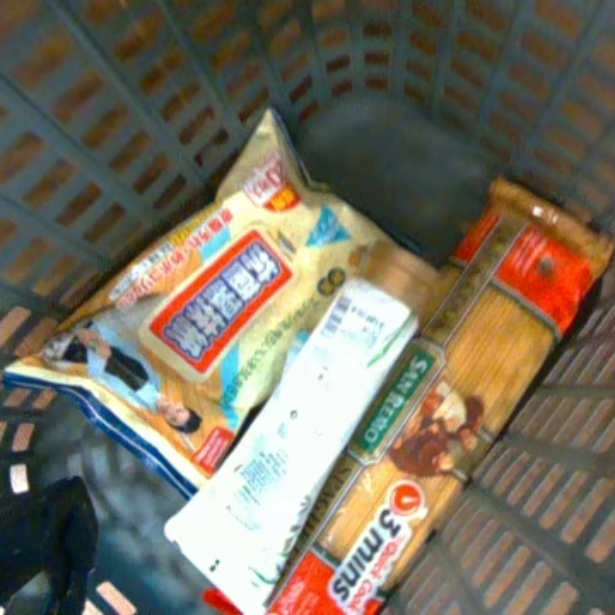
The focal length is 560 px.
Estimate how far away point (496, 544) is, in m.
0.234
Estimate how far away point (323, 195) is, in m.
0.353
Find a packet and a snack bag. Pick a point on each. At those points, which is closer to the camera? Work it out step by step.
Packet: pixel (520, 274), depth ≈ 33.5 cm
Snack bag: pixel (163, 356), depth ≈ 30.4 cm
Depths: 30.4 < 33.5
Closer: snack bag
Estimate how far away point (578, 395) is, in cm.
27.4
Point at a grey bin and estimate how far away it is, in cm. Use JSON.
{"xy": [41, 122], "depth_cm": 21.7}
